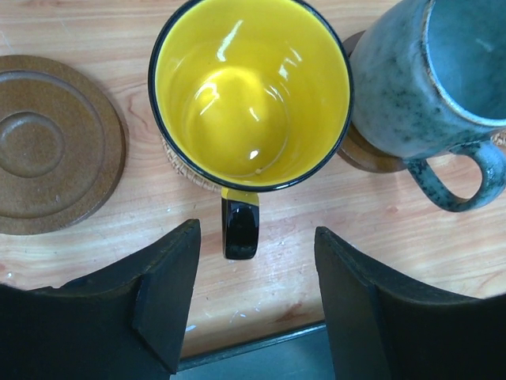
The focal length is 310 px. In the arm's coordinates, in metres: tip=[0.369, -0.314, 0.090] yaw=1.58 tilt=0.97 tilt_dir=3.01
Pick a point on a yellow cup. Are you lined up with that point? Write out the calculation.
Yellow cup: pixel (250, 85)
Going straight down, the gripper lands at: (256, 231)
Offset right in the image ~ 0.002 m
Offset up in the image ~ 0.090 m
Image right, in the arm's axes = (cos(yaw), sin(yaw)) = (cos(1.58), sin(1.58)) = (-0.009, 1.000)
Image up, in the arm's axes = (-sin(yaw), cos(yaw)) = (-1.000, -0.009)
Move = offset right * image right + offset up * image up = 0.002 * (-0.009, 1.000) + 0.090 * (-1.000, -0.009) = (-0.090, 0.001) m
Goal = tip + move = (0.369, -0.314) + (-0.090, 0.001) = (0.279, -0.313) m
Length of the move = sqrt((-0.090)**2 + 0.001**2) = 0.090 m
Lined up (within 0.02 m)? 0.090 >= 0.02, so no
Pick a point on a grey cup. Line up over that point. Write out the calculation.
Grey cup: pixel (429, 62)
Going straight down, the gripper lands at: (256, 231)
Offset right in the image ~ 0.075 m
Offset up in the image ~ 0.079 m
Image right, in the arm's axes = (cos(yaw), sin(yaw)) = (cos(1.58), sin(1.58)) = (-0.009, 1.000)
Image up, in the arm's axes = (-sin(yaw), cos(yaw)) = (-1.000, -0.009)
Move = offset right * image right + offset up * image up = 0.075 * (-0.009, 1.000) + 0.079 * (-1.000, -0.009) = (-0.080, 0.074) m
Goal = tip + move = (0.369, -0.314) + (-0.080, 0.074) = (0.289, -0.240) m
Length of the move = sqrt((-0.080)**2 + 0.074**2) = 0.109 m
Already lined up (within 0.02 m)? 0.109 >= 0.02, so no
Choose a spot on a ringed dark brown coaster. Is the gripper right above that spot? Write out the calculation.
Ringed dark brown coaster: pixel (62, 136)
Going straight down, the gripper lands at: (256, 231)
Offset right in the image ~ -0.115 m
Offset up in the image ~ 0.054 m
Image right, in the arm's axes = (cos(yaw), sin(yaw)) = (cos(1.58), sin(1.58)) = (-0.009, 1.000)
Image up, in the arm's axes = (-sin(yaw), cos(yaw)) = (-1.000, -0.009)
Move = offset right * image right + offset up * image up = -0.115 * (-0.009, 1.000) + 0.054 * (-1.000, -0.009) = (-0.053, -0.115) m
Goal = tip + move = (0.369, -0.314) + (-0.053, -0.115) = (0.316, -0.429) m
Length of the move = sqrt((-0.053)**2 + (-0.115)**2) = 0.127 m
Lined up (within 0.02 m)? 0.127 >= 0.02, so no
